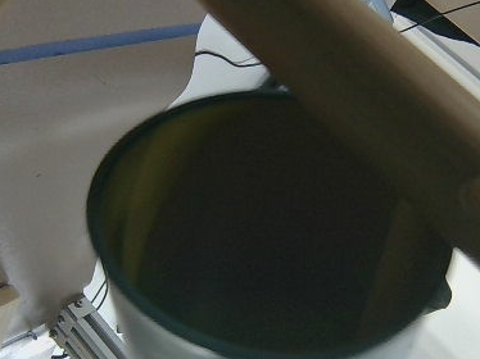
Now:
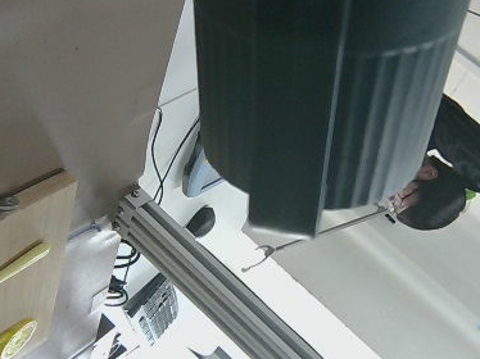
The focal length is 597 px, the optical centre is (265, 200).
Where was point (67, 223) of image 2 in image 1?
[2, 337]
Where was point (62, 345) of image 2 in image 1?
out of view
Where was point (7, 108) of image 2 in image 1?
out of view
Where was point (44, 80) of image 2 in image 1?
[0, 205]
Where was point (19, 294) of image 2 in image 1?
out of view
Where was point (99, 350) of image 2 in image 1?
out of view
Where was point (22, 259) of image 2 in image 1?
out of view
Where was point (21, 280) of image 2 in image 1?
out of view
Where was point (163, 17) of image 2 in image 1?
hidden
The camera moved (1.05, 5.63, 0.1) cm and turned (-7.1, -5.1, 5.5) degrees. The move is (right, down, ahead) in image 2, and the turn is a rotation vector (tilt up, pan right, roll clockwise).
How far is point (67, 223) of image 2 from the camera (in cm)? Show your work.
In image 1: (2, 337)
Lens distortion: small
With the camera's turn undone = (2, 337) rotated by (7.1, 5.1, -5.5) degrees = (78, 278)
Parallax in y = 278 - 223 = 55 px
Pixels from centre = 278 - 200 = 78 px
Depth = (focal length * move down - pixels from centre * move ahead) / parallax = (597 * 5.63 - 78 * 0.1) / 55 = (3361.11 - 7.8) / 55 = 3353.31 / 55 = 61.0 cm
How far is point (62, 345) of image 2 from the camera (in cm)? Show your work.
In image 1: out of view, so can't triangulate
Estimated depth ≈ 91.4 cm
